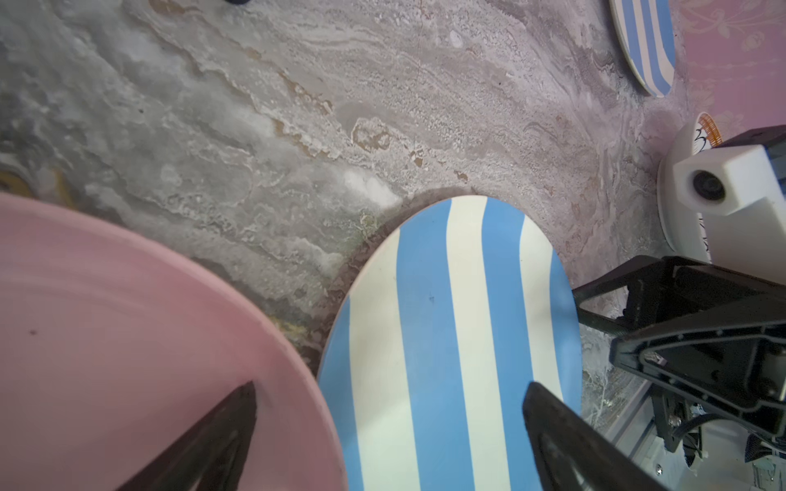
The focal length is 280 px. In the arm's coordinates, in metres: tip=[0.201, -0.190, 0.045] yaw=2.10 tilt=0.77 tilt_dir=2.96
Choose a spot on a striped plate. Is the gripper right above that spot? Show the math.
Striped plate: at (457, 324)
Going straight down, the gripper lands at: (357, 372)
Gap right in the picture ≈ 0.061 m
Gap up in the picture ≈ 0.013 m
Picture right, in the arm's axes = (cos(yaw), sin(yaw)) = (cos(2.10), sin(2.10)) = (-0.505, 0.863)
Picture up, in the arm's axes = (-sin(yaw), cos(yaw)) = (-0.863, -0.505)
Move = gap right × picture right + gap up × picture up = 0.061 × (-0.505, 0.863) + 0.013 × (-0.863, -0.505) = (-0.042, 0.046) m
New position = tip + move = (0.201, -0.190) + (-0.042, 0.046) = (0.159, -0.144) m
Distance to move = √((-0.042)² + 0.046²) = 0.062 m
Lined up (within 0.02 m)? 0.062 ≥ 0.02, so no
